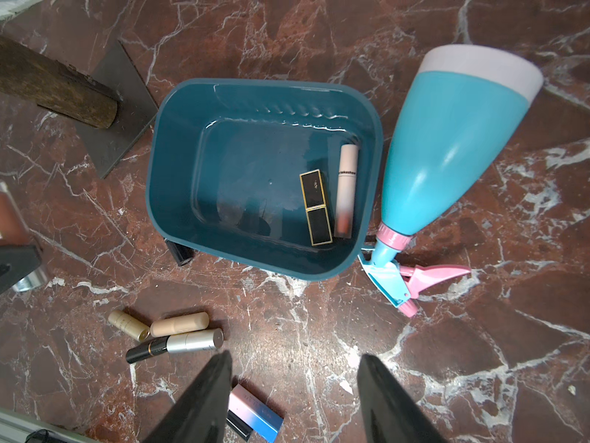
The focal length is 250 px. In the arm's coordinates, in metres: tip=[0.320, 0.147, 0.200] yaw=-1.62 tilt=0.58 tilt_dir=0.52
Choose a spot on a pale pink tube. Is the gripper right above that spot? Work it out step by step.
Pale pink tube: at (346, 192)
Going straight down, the gripper lands at: (350, 275)
Offset right in the picture ≈ -0.003 m
Offset up in the picture ≈ 0.083 m
Picture right, in the arm's axes = (cos(yaw), sin(yaw)) = (cos(-1.62), sin(-1.62)) = (-0.049, -0.999)
Picture up, in the arm's axes = (-sin(yaw), cos(yaw)) = (0.999, -0.049)
Move = offset right · picture right + offset up · picture up = -0.003 · (-0.049, -0.999) + 0.083 · (0.999, -0.049) = (0.083, -0.001) m
New position = tip + move = (0.320, 0.147) + (0.083, -0.001) = (0.403, 0.146) m
Length of the move = √(0.083² + (-0.001)²) = 0.083 m
Lined up (within 0.02 m)? 0.083 ≥ 0.02, so no
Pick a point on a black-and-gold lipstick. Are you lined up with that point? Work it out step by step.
Black-and-gold lipstick: at (316, 207)
Going straight down, the gripper lands at: (350, 275)
Offset right in the picture ≈ -0.033 m
Offset up in the picture ≈ 0.068 m
Picture right, in the arm's axes = (cos(yaw), sin(yaw)) = (cos(-1.62), sin(-1.62)) = (-0.049, -0.999)
Picture up, in the arm's axes = (-sin(yaw), cos(yaw)) = (0.999, -0.049)
Move = offset right · picture right + offset up · picture up = -0.033 · (-0.049, -0.999) + 0.068 · (0.999, -0.049) = (0.070, 0.030) m
New position = tip + move = (0.320, 0.147) + (0.070, 0.030) = (0.390, 0.177) m
Length of the move = √(0.070² + 0.030²) = 0.076 m
Lined up (within 0.02 m)? 0.076 ≥ 0.02, so no
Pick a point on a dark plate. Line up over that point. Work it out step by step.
Dark plate: at (119, 130)
Going straight down, the gripper lands at: (350, 275)
Offset right in the picture ≈ -0.347 m
Offset up in the picture ≈ 0.184 m
Picture right, in the arm's axes = (cos(yaw), sin(yaw)) = (cos(-1.62), sin(-1.62)) = (-0.049, -0.999)
Picture up, in the arm's axes = (-sin(yaw), cos(yaw)) = (0.999, -0.049)
Move = offset right · picture right + offset up · picture up = -0.347 · (-0.049, -0.999) + 0.184 · (0.999, -0.049) = (0.201, 0.338) m
New position = tip + move = (0.320, 0.147) + (0.201, 0.338) = (0.521, 0.485) m
Length of the move = √(0.201² + 0.338²) = 0.393 m
Lined up already (within 0.02 m)? 0.393 ≥ 0.02, so no
